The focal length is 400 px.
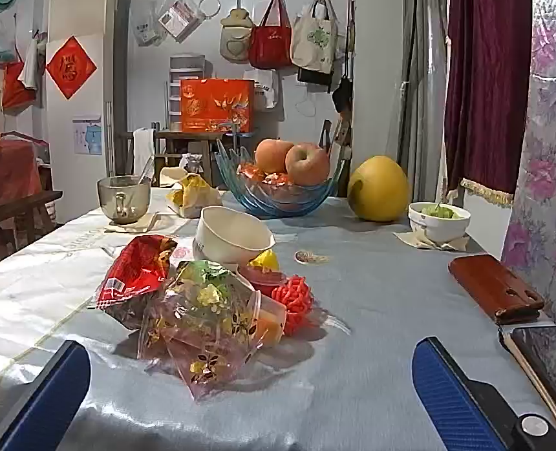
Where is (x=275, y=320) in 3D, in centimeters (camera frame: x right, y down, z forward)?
(-0.2, 8.6, 35.7)

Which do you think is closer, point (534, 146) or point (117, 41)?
point (534, 146)

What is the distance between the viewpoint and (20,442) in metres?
0.064

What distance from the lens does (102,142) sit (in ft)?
8.083

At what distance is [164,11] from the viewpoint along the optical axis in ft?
8.071

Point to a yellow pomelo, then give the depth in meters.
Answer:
[378, 189], 0.745 meters

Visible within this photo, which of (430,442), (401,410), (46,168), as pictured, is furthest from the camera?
(46,168)

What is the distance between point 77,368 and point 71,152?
284.7cm

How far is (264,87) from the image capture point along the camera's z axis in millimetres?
2498

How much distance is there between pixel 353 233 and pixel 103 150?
2.274 metres

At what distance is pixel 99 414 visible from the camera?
260 millimetres

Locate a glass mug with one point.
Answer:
(121,198)

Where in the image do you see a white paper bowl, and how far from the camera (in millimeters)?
(227,236), 433 millimeters

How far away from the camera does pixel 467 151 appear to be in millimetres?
1145

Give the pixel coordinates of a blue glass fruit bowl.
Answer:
[284, 195]

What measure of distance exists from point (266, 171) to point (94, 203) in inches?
88.71

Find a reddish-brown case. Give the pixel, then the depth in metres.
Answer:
[492, 287], 0.452 metres

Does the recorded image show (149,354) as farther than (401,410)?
Yes

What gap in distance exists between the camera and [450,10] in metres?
1.140

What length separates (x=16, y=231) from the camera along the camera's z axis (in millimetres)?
2041

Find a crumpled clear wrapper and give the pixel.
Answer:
[207, 334]

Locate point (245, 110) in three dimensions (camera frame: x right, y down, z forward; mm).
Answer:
(-184, -681, 2281)

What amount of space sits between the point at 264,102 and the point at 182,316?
2.325 meters
